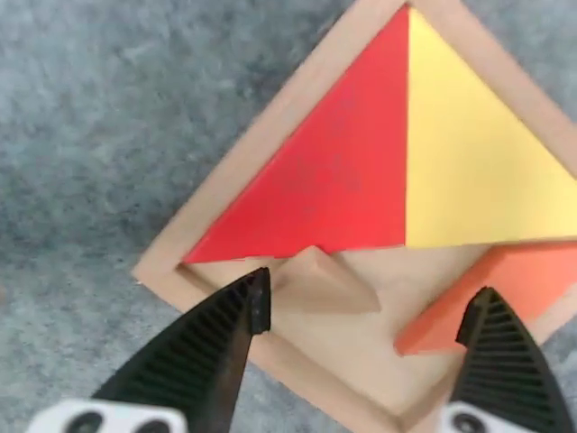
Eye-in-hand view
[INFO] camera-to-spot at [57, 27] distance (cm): 11.3
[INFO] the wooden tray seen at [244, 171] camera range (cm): 11.9
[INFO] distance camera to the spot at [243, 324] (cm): 10.7
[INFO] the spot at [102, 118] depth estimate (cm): 12.1
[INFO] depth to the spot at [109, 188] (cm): 12.6
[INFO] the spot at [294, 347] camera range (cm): 14.3
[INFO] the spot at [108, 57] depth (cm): 11.6
